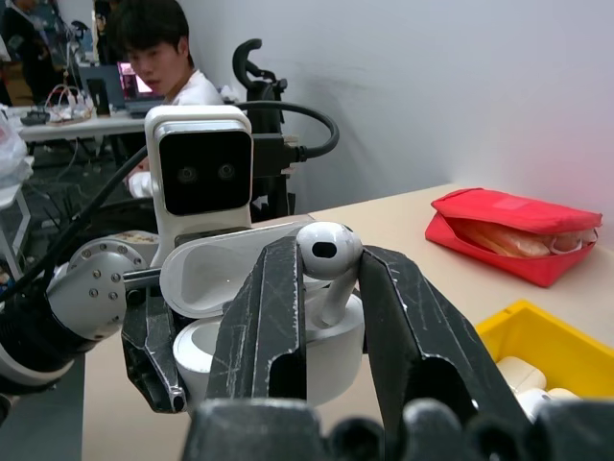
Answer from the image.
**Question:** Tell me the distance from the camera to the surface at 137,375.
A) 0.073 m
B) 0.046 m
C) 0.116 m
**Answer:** C)

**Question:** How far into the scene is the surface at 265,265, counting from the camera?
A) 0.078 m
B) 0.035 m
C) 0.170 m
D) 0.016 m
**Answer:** A)

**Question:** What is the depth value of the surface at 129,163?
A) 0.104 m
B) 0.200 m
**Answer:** B)

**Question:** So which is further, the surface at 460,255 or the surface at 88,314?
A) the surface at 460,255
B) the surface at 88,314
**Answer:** A)

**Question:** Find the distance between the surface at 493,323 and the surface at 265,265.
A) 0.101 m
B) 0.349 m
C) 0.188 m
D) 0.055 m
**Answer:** B)

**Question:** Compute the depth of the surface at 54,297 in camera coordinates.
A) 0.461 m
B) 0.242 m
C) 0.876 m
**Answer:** B)

